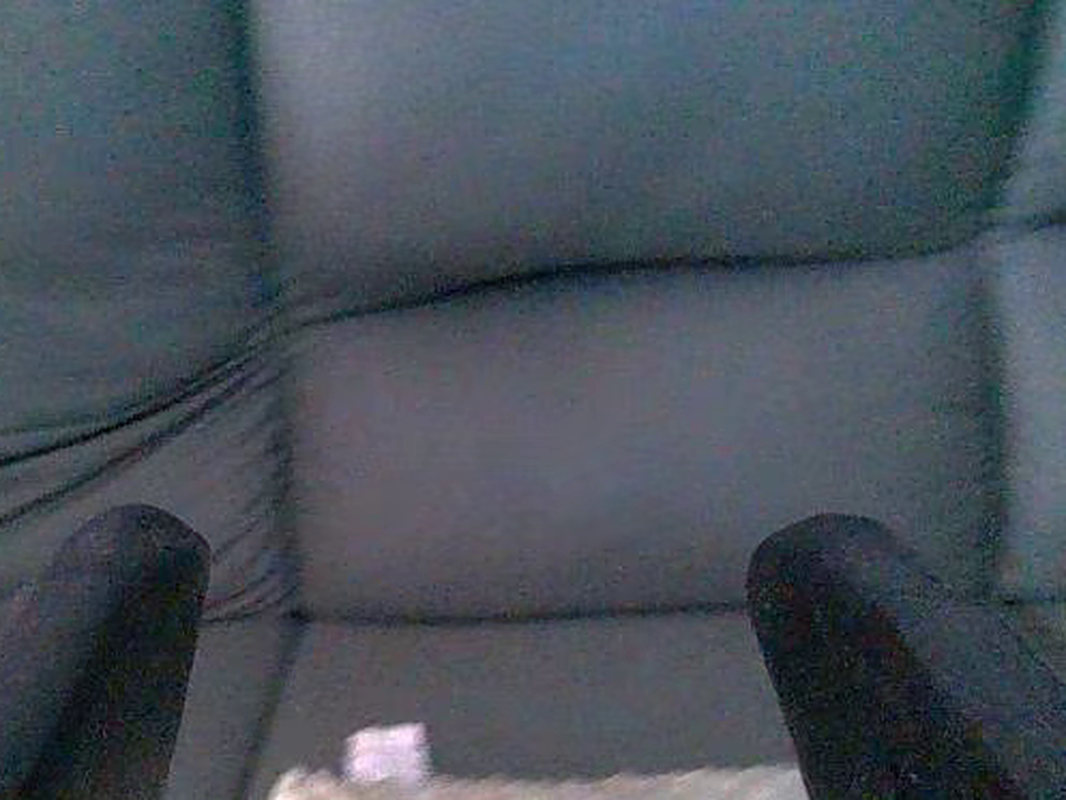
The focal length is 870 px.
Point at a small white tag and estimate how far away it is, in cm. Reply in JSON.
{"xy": [385, 753], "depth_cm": 57.0}
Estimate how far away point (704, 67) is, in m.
0.576
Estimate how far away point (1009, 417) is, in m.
0.651
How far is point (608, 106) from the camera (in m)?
0.587
